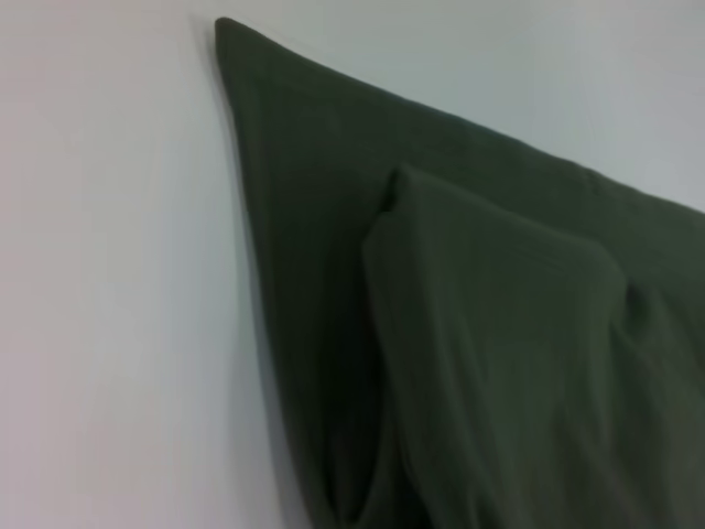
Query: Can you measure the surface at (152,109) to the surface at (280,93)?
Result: My estimate is 2.4 inches.
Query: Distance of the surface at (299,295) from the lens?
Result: Depth: 9.2 inches.
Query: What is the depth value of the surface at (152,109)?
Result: Roughly 9.4 inches.
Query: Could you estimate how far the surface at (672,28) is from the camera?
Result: It's about 28.5 inches away.
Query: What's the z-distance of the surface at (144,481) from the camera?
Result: I'd say 6.9 inches.
